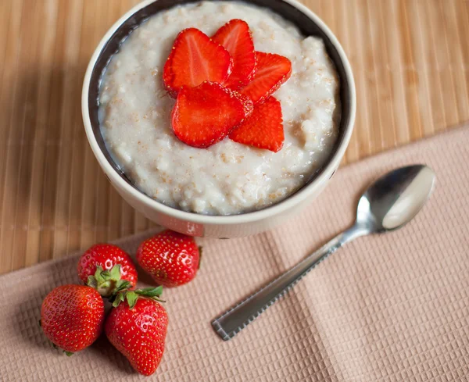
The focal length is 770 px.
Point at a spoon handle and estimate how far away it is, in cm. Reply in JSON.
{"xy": [277, 287], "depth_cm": 37.3}
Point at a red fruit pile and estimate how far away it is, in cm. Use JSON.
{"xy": [129, 302], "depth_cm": 34.6}
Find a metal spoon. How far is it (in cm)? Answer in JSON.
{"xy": [370, 219], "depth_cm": 38.7}
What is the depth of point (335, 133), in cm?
34.3
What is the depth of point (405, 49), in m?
0.430
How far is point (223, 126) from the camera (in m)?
0.327
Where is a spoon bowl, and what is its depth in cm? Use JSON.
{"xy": [395, 198], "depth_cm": 38.9}
